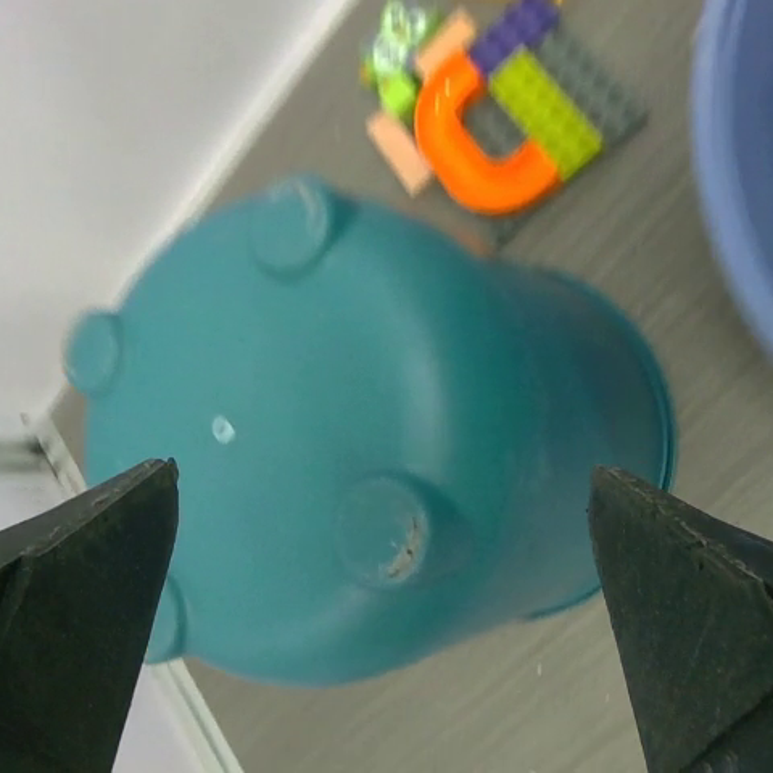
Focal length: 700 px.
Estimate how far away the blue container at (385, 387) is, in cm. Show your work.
True size ≈ 17.5 cm
Edge pixels: (292, 181), (447, 644)
Size in the image = √((447 − 292)² + (644 − 181)²) = 488 px
Depth = focal length × true size / size in the image = 700 × 17.5 / 488 = 25.1 cm
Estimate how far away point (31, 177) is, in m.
0.55
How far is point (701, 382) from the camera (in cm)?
42.4
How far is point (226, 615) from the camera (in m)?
0.25
